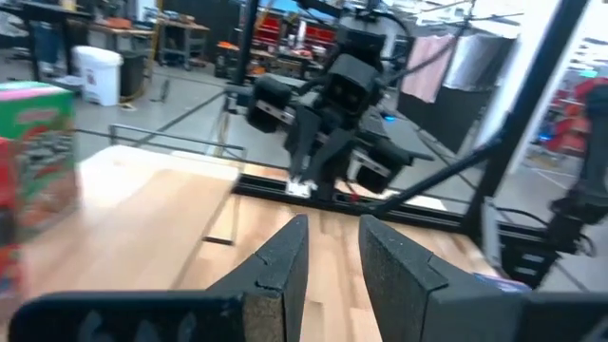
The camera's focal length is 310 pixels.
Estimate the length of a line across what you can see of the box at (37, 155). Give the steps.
Real span ≈ 12.8 cm
Endpoints: (34, 82), (42, 230)
Span in the image = √((42 - 34)² + (230 - 82)²) = 148 px
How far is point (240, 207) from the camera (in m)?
0.647
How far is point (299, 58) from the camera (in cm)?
429.3
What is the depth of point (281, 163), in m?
3.058
